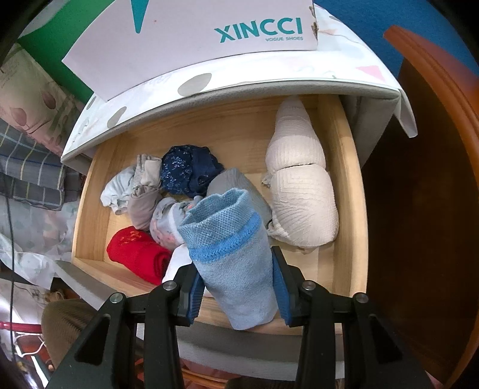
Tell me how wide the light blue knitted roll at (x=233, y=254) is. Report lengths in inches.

1.6 in

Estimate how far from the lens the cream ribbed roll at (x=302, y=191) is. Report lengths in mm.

145 mm

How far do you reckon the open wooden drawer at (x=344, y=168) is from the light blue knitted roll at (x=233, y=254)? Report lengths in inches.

4.8 in

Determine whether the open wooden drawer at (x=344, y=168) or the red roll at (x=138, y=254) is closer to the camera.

the open wooden drawer

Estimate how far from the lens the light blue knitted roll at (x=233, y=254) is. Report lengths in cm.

8.2 cm

